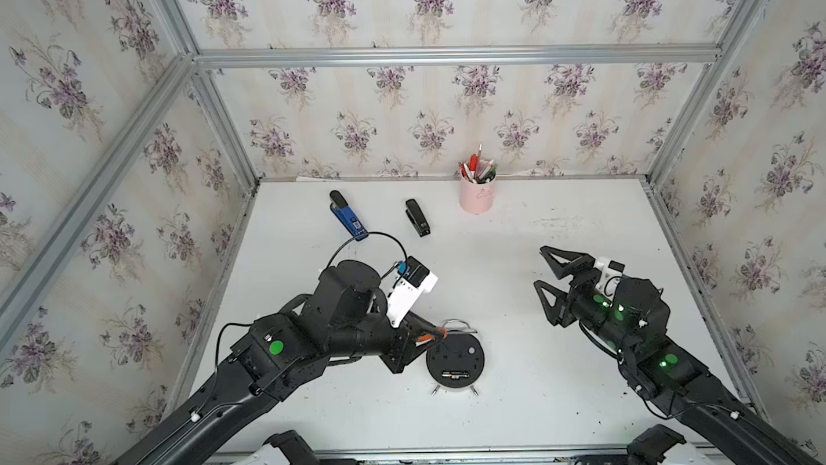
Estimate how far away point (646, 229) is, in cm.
113.1
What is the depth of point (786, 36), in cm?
78.9
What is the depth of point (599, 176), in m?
1.274
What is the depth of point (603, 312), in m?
0.647
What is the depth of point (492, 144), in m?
1.199
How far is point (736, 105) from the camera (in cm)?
95.7
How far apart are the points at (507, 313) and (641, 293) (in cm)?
42.0
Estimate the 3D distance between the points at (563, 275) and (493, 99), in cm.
57.8
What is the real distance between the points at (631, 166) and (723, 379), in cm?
62.1
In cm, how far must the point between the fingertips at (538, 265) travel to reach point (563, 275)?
9.1
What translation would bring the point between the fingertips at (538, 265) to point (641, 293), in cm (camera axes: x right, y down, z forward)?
9.8, 1.8, -18.3
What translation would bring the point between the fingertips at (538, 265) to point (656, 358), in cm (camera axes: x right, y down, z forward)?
12.1, 10.9, -17.6
